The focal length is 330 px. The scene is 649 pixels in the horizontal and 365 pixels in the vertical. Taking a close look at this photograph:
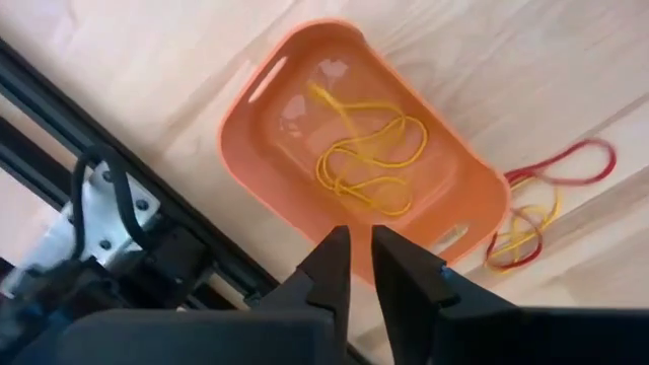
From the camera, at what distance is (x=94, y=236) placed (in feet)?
0.783

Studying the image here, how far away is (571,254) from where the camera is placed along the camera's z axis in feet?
0.841

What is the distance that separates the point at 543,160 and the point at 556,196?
0.102 ft

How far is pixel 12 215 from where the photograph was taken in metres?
0.278

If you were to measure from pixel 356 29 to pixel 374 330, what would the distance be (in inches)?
10.06

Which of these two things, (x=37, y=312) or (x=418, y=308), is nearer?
(x=418, y=308)

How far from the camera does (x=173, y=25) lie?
215 millimetres

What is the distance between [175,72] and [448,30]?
0.601ft

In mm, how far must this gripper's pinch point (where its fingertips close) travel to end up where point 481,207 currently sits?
124

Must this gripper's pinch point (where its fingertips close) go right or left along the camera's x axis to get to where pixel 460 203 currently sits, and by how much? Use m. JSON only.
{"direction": "right", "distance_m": 0.080}

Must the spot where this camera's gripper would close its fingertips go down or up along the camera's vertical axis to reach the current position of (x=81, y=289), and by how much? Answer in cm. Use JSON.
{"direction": "down", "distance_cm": 2.8}

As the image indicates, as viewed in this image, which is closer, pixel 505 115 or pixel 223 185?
pixel 505 115

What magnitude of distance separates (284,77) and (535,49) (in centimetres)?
15.9

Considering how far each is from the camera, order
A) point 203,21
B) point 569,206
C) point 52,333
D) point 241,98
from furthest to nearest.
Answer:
point 569,206 > point 203,21 > point 241,98 > point 52,333

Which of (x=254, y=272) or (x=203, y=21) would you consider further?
(x=254, y=272)

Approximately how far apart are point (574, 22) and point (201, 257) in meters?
0.289

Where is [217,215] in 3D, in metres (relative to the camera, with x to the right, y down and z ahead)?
(-0.090, 0.024, 0.270)

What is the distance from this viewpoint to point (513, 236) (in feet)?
0.832

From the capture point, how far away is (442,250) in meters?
0.206

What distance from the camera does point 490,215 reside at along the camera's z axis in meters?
0.190

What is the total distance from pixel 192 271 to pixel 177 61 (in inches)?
5.70

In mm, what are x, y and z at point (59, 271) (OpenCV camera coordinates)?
(-127, 40, 154)

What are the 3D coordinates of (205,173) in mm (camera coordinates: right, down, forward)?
(-95, -9, 255)

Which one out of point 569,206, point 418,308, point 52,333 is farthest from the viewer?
point 569,206

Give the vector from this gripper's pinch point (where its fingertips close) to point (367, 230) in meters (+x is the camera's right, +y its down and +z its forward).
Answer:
(0.020, 0.014, 0.136)

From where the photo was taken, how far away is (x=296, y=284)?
0.214 feet

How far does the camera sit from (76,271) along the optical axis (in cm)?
15.1
